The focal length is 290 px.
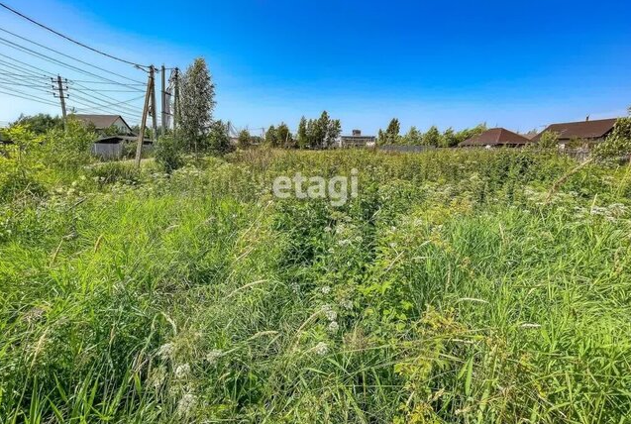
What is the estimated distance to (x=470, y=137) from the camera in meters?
34.3

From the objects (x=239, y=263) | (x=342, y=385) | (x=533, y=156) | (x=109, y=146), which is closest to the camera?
(x=342, y=385)

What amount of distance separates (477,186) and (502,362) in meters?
4.52

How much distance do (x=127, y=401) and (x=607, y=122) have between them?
45386mm

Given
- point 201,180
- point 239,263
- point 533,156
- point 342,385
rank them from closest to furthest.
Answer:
1. point 342,385
2. point 239,263
3. point 201,180
4. point 533,156

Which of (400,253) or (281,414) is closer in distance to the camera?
(281,414)

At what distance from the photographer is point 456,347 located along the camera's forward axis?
1390 millimetres

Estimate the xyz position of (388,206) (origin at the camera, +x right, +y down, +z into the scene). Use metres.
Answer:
(0.89, -0.07, 3.52)

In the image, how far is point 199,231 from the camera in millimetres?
2992

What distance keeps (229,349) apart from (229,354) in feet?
0.16

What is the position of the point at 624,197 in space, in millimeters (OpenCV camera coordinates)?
(3951, -184, 3712)

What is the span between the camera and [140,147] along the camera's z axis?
39.9 feet

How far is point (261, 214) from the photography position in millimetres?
3147

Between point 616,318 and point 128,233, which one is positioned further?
point 128,233

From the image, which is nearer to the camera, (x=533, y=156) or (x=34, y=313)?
(x=34, y=313)

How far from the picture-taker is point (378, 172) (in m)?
6.75

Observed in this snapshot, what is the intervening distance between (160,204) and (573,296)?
409cm

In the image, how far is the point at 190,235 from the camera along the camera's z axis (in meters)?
2.79

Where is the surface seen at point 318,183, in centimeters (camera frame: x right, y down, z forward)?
(5, -45, 461)

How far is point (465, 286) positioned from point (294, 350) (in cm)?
116

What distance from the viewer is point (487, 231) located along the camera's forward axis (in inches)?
102

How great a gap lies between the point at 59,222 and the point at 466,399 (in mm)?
3626

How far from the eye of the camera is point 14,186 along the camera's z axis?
149 inches
